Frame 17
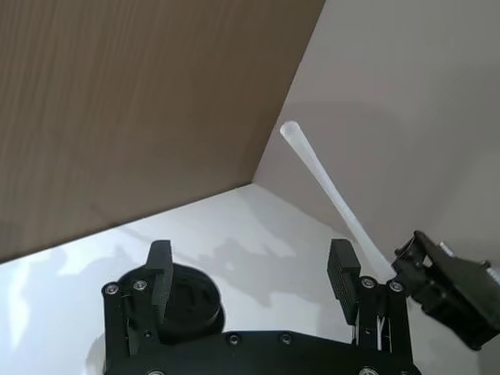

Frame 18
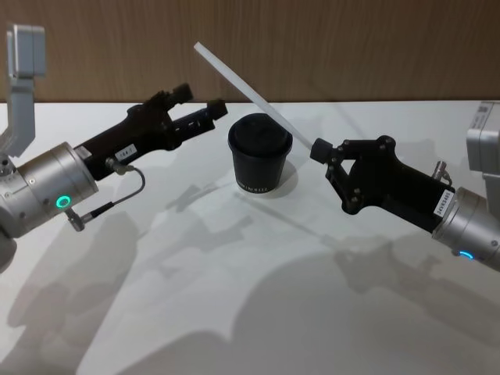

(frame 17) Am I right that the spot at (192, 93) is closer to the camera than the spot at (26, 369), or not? no
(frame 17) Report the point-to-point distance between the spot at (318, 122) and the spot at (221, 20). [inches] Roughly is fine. 14
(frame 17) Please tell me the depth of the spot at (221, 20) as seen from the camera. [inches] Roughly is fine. 19
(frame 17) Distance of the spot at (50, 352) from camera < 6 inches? no
